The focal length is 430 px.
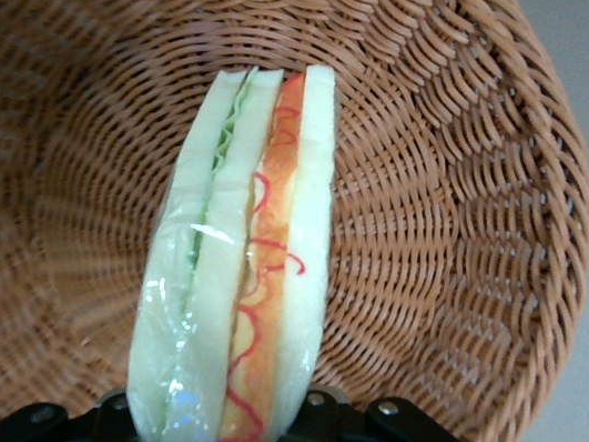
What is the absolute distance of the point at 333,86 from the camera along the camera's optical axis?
0.528ft

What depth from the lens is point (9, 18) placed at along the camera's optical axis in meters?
0.170

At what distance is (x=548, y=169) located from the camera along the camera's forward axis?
6.41 inches

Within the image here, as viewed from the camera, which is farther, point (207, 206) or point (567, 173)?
point (567, 173)

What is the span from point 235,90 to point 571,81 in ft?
0.534

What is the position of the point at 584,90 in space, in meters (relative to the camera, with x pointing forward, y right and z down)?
(0.209, 0.139, -0.062)

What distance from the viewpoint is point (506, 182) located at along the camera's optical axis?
18.2cm

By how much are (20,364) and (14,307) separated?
2.9 cm

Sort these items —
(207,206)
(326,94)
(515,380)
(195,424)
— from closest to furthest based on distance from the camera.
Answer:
(195,424) → (207,206) → (326,94) → (515,380)

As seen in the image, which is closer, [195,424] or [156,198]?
[195,424]

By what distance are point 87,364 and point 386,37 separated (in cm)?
22.3

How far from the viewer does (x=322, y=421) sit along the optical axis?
108 millimetres

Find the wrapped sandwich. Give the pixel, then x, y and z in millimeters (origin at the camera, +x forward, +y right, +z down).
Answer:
(236, 275), at (115, -16, 15)

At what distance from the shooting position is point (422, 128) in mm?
202

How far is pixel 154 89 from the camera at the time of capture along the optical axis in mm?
206

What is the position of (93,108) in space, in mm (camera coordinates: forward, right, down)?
(208, -99, -55)

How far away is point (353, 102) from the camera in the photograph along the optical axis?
0.200 metres

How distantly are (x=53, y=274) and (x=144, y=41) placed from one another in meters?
0.129
